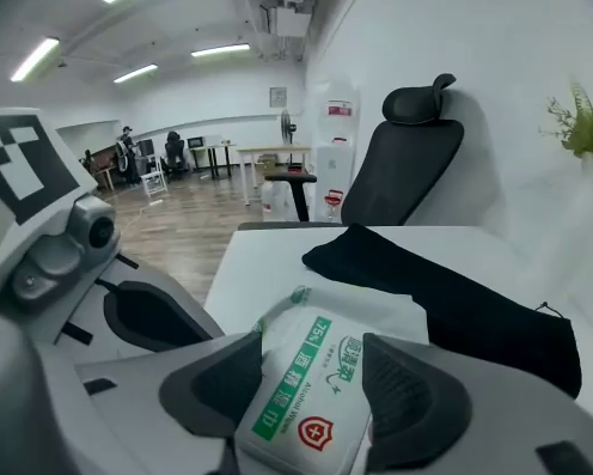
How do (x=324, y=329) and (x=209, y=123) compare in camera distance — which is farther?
(x=209, y=123)

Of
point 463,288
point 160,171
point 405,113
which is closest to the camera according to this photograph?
point 463,288

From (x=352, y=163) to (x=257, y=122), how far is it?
13.801ft

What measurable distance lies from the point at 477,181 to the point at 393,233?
1.124 feet

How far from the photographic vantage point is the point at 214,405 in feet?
0.16

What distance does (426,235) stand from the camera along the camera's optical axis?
1.007 ft

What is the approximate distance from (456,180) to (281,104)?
5.02m

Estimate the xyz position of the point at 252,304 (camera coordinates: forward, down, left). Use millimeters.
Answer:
(188, 72, 48)

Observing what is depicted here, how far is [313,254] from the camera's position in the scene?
23.3cm

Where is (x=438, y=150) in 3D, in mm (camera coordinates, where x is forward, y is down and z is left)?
(358, -228, -351)

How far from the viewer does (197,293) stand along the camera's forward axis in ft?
4.11

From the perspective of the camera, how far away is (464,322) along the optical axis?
0.13 meters

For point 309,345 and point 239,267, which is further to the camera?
point 239,267

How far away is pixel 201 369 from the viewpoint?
1.93 inches

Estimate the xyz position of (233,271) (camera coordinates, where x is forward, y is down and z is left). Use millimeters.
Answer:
(238, 44, 85)

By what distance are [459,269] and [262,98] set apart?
17.706 ft

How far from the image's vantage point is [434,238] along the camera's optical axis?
29.5 cm

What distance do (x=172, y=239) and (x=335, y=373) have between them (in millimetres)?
2350

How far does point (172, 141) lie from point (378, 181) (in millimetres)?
5287

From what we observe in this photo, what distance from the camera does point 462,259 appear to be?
0.771 feet

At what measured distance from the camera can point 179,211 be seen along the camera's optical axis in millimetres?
2617

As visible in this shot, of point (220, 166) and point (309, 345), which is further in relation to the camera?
point (220, 166)

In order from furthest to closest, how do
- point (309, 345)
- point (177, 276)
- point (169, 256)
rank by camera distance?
point (169, 256), point (177, 276), point (309, 345)
